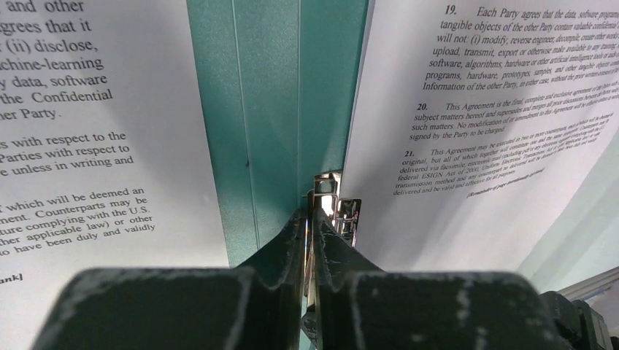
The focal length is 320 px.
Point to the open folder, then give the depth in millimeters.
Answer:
[271, 109], 112 millimeters

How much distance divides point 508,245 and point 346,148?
21.3 cm

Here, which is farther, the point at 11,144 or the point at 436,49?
the point at 436,49

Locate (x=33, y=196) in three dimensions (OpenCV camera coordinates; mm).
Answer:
(-86, 6, 96)

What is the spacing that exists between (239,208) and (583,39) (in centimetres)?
18.2

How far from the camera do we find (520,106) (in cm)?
16.3

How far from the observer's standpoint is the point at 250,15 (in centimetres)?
9.3

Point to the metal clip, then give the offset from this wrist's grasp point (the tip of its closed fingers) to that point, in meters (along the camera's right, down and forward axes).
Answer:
(331,192), offset (0.011, -0.011, -0.004)

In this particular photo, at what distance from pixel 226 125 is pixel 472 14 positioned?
103 mm

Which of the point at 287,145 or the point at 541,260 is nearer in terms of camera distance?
the point at 287,145

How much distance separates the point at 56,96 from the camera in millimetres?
84

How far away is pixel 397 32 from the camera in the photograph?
11.3cm

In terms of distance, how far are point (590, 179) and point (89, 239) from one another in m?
0.342

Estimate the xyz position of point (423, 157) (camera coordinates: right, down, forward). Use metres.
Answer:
(0.055, -0.009, 0.154)

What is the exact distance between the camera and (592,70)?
0.168m

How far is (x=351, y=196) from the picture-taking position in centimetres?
15.1

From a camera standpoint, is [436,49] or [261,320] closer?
[261,320]

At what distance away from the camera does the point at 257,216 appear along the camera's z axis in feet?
0.452

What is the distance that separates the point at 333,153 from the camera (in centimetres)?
13.3
